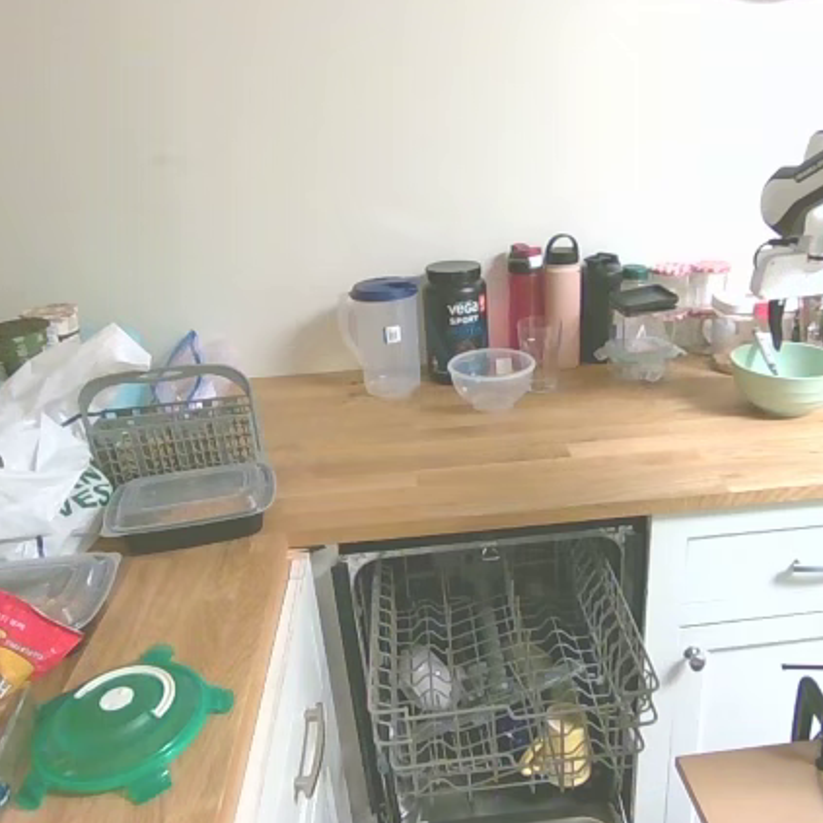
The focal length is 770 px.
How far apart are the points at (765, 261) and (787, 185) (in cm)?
17.5
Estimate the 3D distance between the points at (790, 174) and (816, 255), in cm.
20.5
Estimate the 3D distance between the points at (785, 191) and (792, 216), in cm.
3.6
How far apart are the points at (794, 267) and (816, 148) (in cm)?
18.0
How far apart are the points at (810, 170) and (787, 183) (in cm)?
5.2
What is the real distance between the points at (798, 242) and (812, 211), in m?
0.170
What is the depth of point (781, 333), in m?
1.267
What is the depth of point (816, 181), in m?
0.981
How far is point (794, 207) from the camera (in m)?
1.030
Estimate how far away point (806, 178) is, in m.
0.999
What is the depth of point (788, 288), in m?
1.220
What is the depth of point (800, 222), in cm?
105.2
